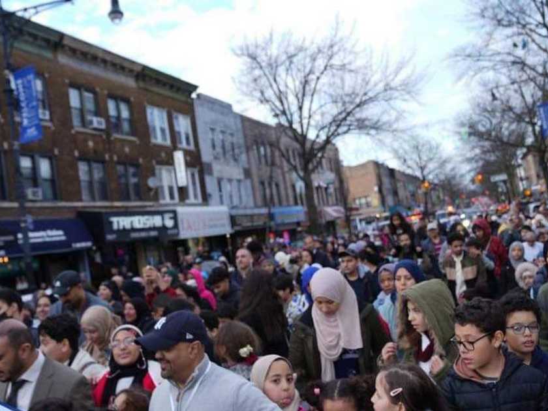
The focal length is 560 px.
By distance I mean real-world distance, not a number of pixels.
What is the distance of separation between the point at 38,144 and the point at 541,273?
18.6 meters

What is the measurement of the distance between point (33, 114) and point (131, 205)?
28.7 feet

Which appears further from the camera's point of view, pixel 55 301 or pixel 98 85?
pixel 98 85

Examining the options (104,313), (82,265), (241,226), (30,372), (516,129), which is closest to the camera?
(30,372)

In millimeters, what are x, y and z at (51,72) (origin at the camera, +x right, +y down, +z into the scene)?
(-8511, -5122, 21848)

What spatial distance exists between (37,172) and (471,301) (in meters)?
19.8

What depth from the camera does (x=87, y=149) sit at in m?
23.1

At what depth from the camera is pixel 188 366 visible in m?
2.98

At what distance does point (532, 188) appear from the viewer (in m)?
75.9

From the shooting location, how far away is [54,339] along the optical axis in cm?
503

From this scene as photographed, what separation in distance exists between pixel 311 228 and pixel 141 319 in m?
23.4

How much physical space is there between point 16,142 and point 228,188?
20070mm

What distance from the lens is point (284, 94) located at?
29.4 metres

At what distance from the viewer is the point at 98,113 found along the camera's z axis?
24.3m

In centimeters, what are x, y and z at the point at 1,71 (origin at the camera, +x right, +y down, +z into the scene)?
(-929, -458, 1952)

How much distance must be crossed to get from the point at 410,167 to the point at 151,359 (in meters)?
70.8

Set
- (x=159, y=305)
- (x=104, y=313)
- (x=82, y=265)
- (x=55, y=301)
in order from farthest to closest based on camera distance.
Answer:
1. (x=82, y=265)
2. (x=55, y=301)
3. (x=159, y=305)
4. (x=104, y=313)

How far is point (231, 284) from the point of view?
8401 millimetres

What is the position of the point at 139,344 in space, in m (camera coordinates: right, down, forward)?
(-0.73, 0.75, 3.06)

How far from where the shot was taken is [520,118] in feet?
133

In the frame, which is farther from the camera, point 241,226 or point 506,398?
point 241,226

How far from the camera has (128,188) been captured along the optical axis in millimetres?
25393

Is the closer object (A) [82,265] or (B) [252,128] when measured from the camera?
(A) [82,265]
